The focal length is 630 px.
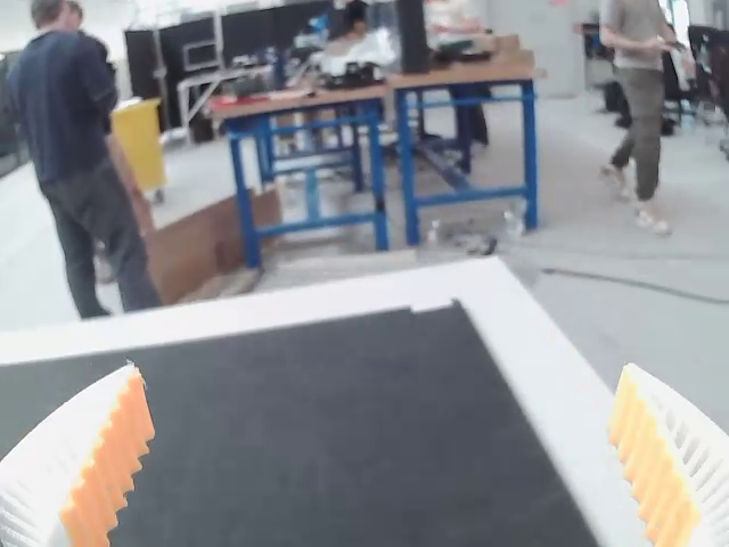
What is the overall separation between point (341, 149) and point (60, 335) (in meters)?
4.455

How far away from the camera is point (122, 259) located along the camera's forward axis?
2423 mm

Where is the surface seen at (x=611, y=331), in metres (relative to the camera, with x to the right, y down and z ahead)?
(0.997, 0.183, 2.463)

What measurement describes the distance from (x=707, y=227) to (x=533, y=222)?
1192mm

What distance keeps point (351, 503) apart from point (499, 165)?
4687 mm

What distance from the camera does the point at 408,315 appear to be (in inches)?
38.65

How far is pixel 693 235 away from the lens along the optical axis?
3.356m

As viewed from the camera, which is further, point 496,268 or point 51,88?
point 51,88

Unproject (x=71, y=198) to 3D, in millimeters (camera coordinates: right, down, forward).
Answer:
(-1214, -356, 2235)

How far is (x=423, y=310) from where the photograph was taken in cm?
99.2

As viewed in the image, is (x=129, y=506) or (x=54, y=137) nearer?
(x=129, y=506)

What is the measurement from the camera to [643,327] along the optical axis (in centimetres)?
245.1

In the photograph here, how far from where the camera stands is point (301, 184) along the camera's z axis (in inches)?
192.94

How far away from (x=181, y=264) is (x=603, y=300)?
2107 mm

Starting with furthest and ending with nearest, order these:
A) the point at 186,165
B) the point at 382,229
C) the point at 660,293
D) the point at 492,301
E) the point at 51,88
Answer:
the point at 186,165 → the point at 382,229 → the point at 660,293 → the point at 51,88 → the point at 492,301

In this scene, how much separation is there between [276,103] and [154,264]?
1009mm

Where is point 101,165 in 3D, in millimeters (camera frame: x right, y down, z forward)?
(-1083, -486, 2254)

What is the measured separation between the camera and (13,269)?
396.2 centimetres

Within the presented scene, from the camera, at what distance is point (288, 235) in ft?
12.637

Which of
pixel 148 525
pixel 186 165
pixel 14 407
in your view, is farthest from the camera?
pixel 186 165

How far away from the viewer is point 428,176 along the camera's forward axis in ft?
15.728

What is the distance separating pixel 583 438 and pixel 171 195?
531.6 centimetres

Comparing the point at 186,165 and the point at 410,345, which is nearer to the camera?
the point at 410,345
